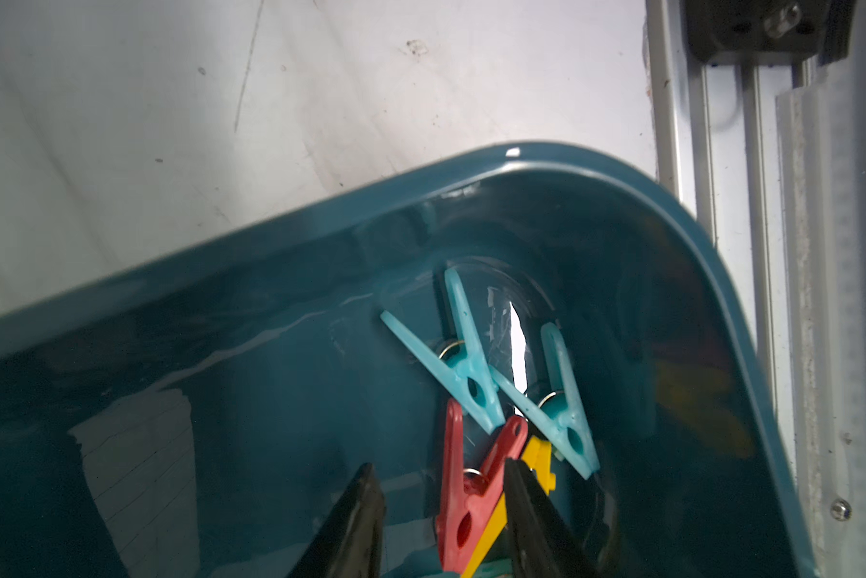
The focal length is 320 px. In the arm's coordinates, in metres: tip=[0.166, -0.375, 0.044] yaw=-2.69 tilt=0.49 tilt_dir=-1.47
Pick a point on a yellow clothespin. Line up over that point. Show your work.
Yellow clothespin: pixel (537, 452)
Spot straight below the gripper: (423, 433)
Error right in the picture ≈ 0.042 m
Error up in the picture ≈ -0.006 m
Picture right, in the arm's axes = (cos(yaw), sin(yaw)) = (cos(-2.69), sin(-2.69)) = (-0.900, -0.436)
Picture up, in the arm's axes = (-sin(yaw), cos(yaw)) = (0.436, -0.900)
Move = error right × picture right + error up × picture up = 0.042 × (-0.900, -0.436) + (-0.006) × (0.436, -0.900) = (-0.040, -0.013) m
Target = tip + move = (0.166, -0.375) + (-0.040, -0.013) = (0.126, -0.388) m
Length of the move = √((-0.040)² + (-0.013)²) = 0.042 m
Lined up already (within 0.02 m)? 0.042 ≥ 0.02, so no
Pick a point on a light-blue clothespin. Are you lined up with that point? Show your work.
Light-blue clothespin: pixel (466, 366)
Spot straight below the gripper: (423, 433)
Error right in the picture ≈ 0.014 m
Error up in the picture ≈ 0.026 m
Picture right, in the arm's axes = (cos(yaw), sin(yaw)) = (cos(-2.69), sin(-2.69)) = (-0.900, -0.436)
Picture up, in the arm's axes = (-sin(yaw), cos(yaw)) = (0.436, -0.900)
Move = error right × picture right + error up × picture up = 0.014 × (-0.900, -0.436) + 0.026 × (0.436, -0.900) = (-0.001, -0.030) m
Target = tip + move = (0.166, -0.375) + (-0.001, -0.030) = (0.165, -0.405) m
Length of the move = √((-0.001)² + (-0.030)²) = 0.030 m
Lined up (within 0.02 m)? 0.030 ≥ 0.02, so no
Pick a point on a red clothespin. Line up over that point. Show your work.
Red clothespin: pixel (470, 494)
Spot straight below the gripper: (423, 433)
Error right in the picture ≈ 0.015 m
Error up in the picture ≈ -0.017 m
Picture right, in the arm's axes = (cos(yaw), sin(yaw)) = (cos(-2.69), sin(-2.69)) = (-0.900, -0.436)
Picture up, in the arm's axes = (-sin(yaw), cos(yaw)) = (0.436, -0.900)
Move = error right × picture right + error up × picture up = 0.015 × (-0.900, -0.436) + (-0.017) × (0.436, -0.900) = (-0.021, 0.009) m
Target = tip + move = (0.166, -0.375) + (-0.021, 0.009) = (0.145, -0.366) m
Length of the move = √((-0.021)² + 0.009²) = 0.023 m
Lined up already (within 0.02 m)? 0.023 ≥ 0.02, so no
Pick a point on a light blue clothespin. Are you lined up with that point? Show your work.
Light blue clothespin: pixel (560, 422)
Spot straight below the gripper: (423, 433)
Error right in the picture ≈ 0.048 m
Error up in the picture ≈ 0.006 m
Picture right, in the arm's axes = (cos(yaw), sin(yaw)) = (cos(-2.69), sin(-2.69)) = (-0.900, -0.436)
Picture up, in the arm's axes = (-sin(yaw), cos(yaw)) = (0.436, -0.900)
Move = error right × picture right + error up × picture up = 0.048 × (-0.900, -0.436) + 0.006 × (0.436, -0.900) = (-0.041, -0.026) m
Target = tip + move = (0.166, -0.375) + (-0.041, -0.026) = (0.125, -0.401) m
Length of the move = √((-0.041)² + (-0.026)²) = 0.049 m
Lined up (within 0.02 m)? 0.049 ≥ 0.02, so no
